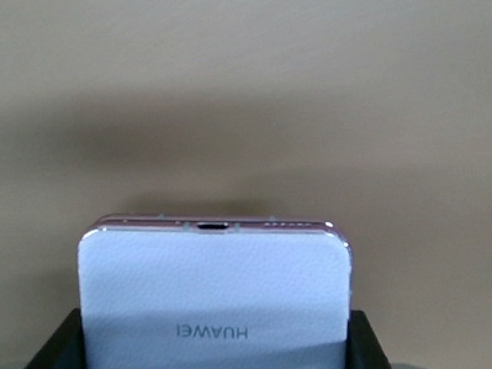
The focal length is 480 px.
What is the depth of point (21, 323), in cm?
19.7
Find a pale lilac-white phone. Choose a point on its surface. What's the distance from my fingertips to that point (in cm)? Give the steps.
Where the fingertips would meet: at (218, 326), depth ≈ 16.4 cm
Pale lilac-white phone: at (215, 319), depth ≈ 12.9 cm
Forward = object depth - fingertip depth = 12.9 - 16.4 = -3.5 cm
Right of the fingertips ≈ 0.1 cm
Down from the fingertips ≈ -1.5 cm
Straight-line distance = √(forward² + right² + down²) = √((-3.5)² + 0.1² + (-1.5)²) = 3.8 cm
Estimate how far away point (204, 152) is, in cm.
19.0
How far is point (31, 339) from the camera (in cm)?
19.9
